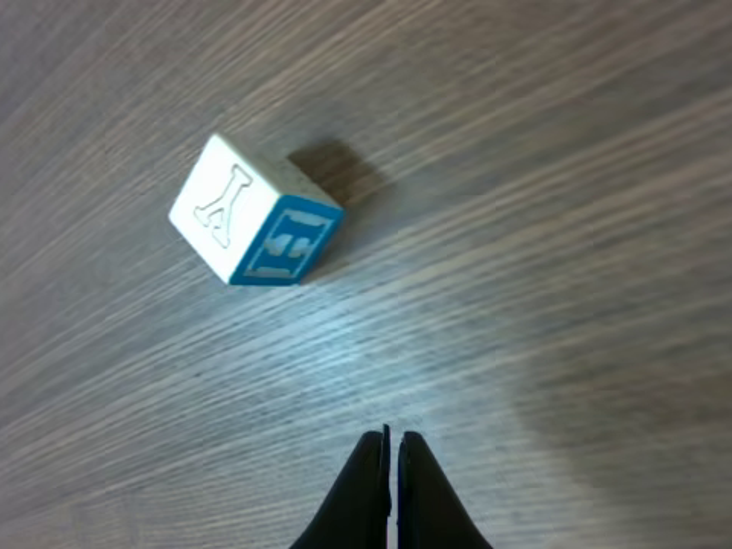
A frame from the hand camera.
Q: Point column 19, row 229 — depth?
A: It's 9.2 in away.
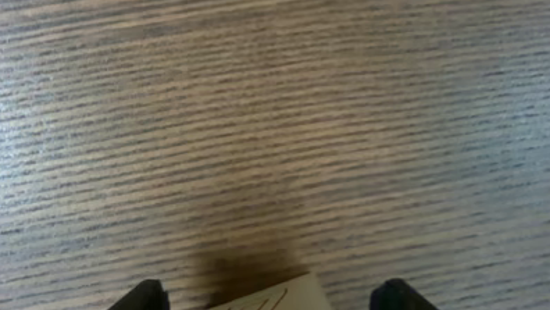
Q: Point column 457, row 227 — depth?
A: It's 4.8 in away.
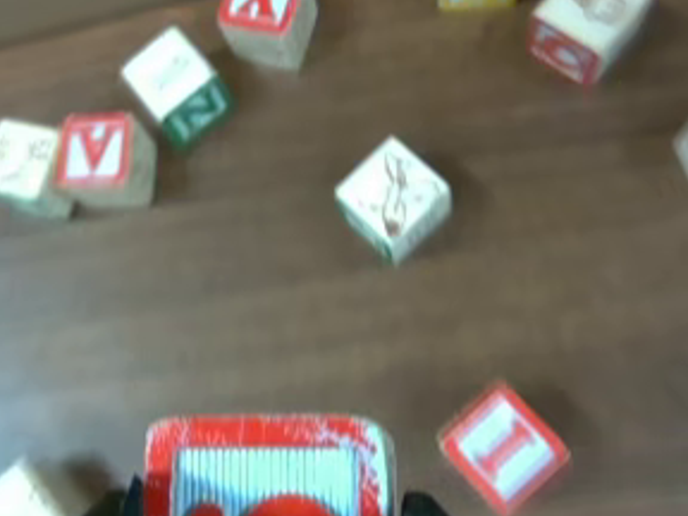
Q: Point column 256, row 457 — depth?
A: It's 3.7 in away.
